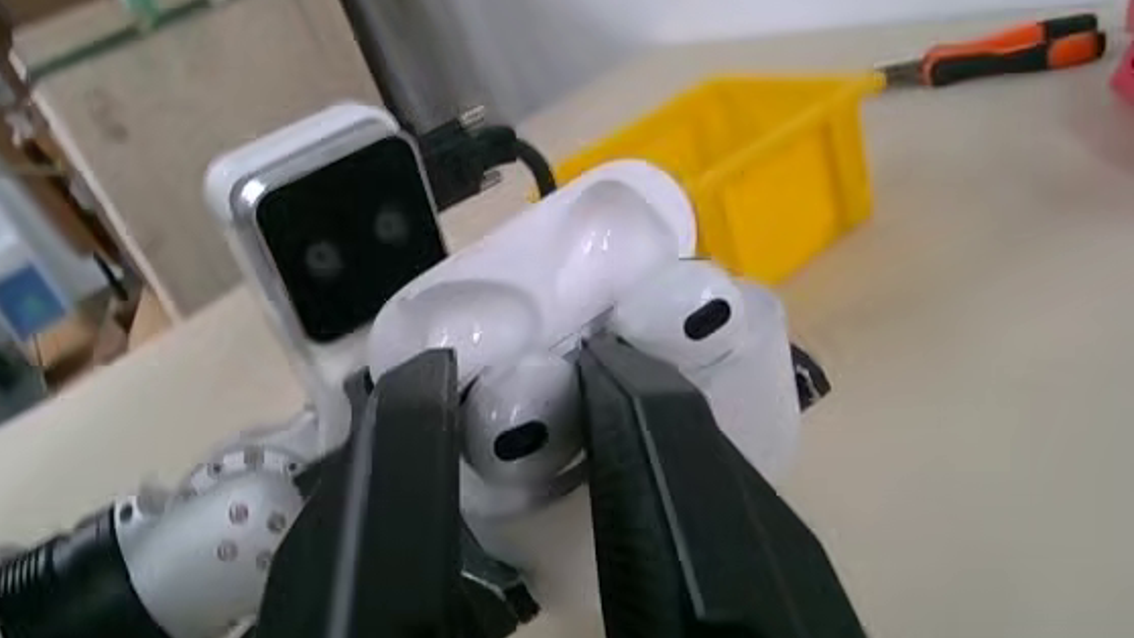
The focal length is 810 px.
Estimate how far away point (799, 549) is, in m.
0.063
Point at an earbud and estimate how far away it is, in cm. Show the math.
Location: (683, 313)
Edge pixels: (651, 278), (714, 362)
Size in the image = sqrt((714 - 651)^2 + (362 - 278)^2) = 105 px
Physical size: about 1.5 cm
Depth = focal length * physical size / size in the image = 810 * 1.5 / 105 = 11.6 cm
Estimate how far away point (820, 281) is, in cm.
40.0
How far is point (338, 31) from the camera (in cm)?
98.1
